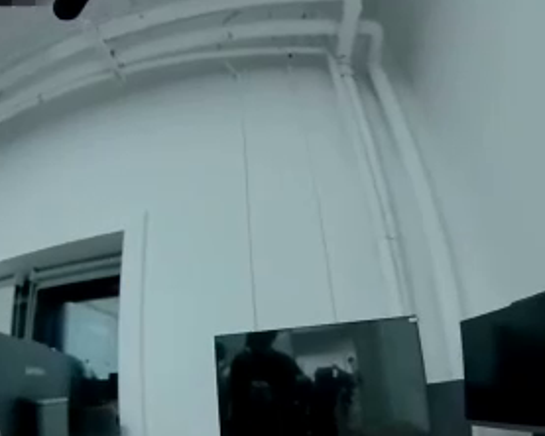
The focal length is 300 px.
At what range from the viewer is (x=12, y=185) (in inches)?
65.22

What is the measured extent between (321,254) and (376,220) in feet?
0.83

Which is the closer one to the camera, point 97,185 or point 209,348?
point 209,348

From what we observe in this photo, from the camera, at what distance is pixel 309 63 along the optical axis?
1883mm

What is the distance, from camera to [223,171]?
1.47 m

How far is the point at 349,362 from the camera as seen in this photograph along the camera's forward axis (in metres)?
0.75

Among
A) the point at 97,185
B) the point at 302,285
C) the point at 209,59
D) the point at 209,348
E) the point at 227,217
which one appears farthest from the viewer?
the point at 209,59

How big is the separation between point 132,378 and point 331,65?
186.9cm

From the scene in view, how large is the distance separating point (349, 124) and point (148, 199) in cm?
102.0

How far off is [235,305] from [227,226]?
1.177ft

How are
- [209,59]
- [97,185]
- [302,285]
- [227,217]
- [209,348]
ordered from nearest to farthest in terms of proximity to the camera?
[209,348], [302,285], [227,217], [97,185], [209,59]

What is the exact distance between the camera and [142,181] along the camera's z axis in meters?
1.49

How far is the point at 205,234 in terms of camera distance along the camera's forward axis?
129.4 centimetres

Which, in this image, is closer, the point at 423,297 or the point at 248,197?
the point at 423,297

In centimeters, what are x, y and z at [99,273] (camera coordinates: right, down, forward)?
(-92.4, 25.1, 143.9)

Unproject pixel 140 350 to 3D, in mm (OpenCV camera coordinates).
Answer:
(-533, 500, 1031)

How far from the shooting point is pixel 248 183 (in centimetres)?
141.9

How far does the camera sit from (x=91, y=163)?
161.8 centimetres

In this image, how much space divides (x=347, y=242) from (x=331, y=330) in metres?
0.49

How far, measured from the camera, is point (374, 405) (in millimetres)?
682

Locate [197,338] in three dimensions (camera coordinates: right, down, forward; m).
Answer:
(-0.292, 0.453, 1.052)

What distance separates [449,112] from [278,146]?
2.808ft

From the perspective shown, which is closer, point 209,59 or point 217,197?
point 217,197
